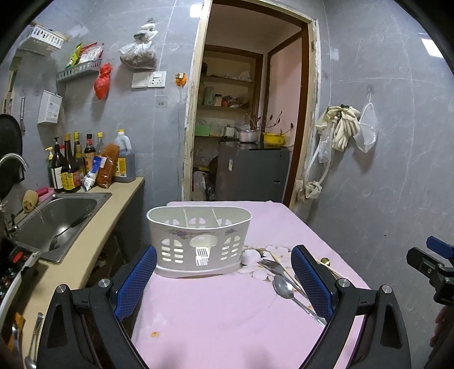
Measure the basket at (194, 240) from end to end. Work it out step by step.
True size ≈ 17.2 cm
Edge pixels: (151, 242), (244, 240)
Size in the image = √((244 - 151)² + (242 - 240)²) = 93 px
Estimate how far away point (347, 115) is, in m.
0.672
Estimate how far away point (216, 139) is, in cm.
208.5
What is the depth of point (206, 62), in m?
1.702
